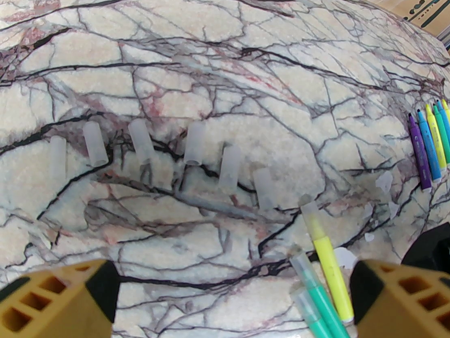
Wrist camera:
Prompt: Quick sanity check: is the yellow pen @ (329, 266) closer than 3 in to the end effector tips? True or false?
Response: False.

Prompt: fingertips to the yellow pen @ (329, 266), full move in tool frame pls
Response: Right by 3.7 in, then down by 4.6 in, then forward by 3.1 in.

